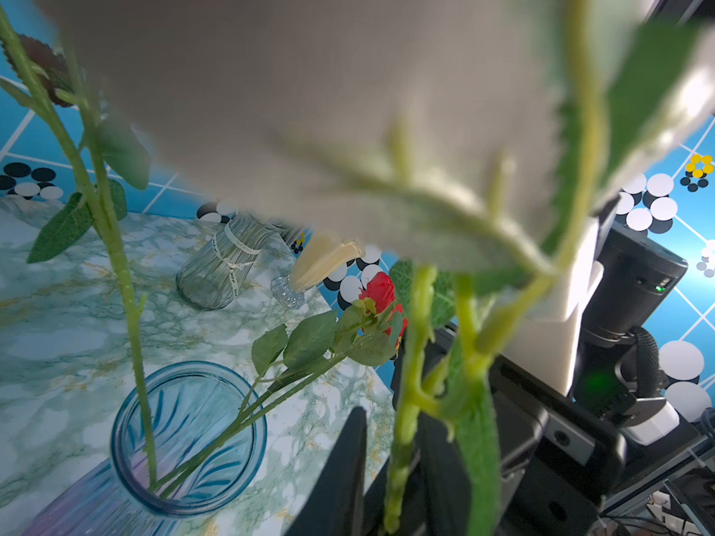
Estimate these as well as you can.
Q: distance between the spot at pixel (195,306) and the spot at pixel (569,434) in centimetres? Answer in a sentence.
distance from the spot at pixel (195,306) to the spot at pixel (569,434) is roughly 61 centimetres
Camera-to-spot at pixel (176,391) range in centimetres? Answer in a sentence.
From the lens, the spot at pixel (176,391) is about 25 centimetres away.
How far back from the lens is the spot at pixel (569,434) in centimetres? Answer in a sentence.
The range from the camera to the spot at pixel (569,434) is 12 centimetres.
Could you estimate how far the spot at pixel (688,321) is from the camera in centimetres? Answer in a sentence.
The depth of the spot at pixel (688,321) is 58 centimetres.
